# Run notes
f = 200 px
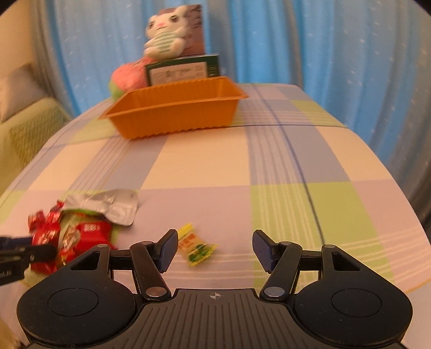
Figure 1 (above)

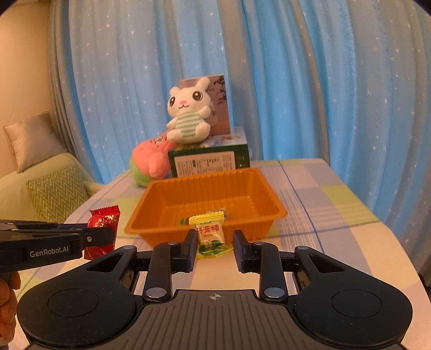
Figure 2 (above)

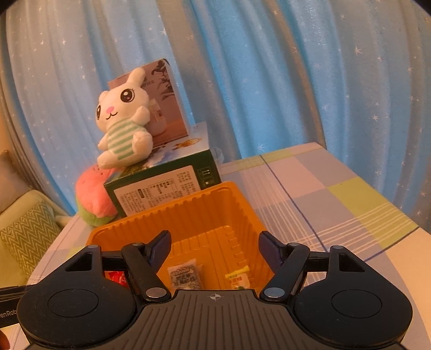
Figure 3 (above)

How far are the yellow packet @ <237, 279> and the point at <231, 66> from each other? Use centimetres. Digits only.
56.4
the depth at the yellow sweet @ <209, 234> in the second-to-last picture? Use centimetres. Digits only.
15.0
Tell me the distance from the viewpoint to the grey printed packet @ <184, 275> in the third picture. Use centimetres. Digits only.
24.2
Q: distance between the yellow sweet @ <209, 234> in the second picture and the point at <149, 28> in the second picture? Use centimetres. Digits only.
99.6
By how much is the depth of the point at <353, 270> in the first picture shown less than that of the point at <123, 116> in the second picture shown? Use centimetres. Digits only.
95.1
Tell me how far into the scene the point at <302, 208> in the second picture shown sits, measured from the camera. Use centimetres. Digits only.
42.4
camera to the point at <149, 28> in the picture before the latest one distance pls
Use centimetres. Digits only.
69.3
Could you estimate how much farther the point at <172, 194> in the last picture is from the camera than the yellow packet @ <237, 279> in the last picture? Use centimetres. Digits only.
11.2
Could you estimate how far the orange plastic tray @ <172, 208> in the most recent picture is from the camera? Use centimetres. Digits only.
32.2
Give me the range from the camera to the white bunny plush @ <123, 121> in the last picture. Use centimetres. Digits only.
32.0
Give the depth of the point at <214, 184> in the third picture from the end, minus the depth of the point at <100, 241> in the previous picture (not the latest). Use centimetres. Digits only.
8.9
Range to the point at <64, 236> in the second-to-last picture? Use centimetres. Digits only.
11.5
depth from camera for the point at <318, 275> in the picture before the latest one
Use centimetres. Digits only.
6.3
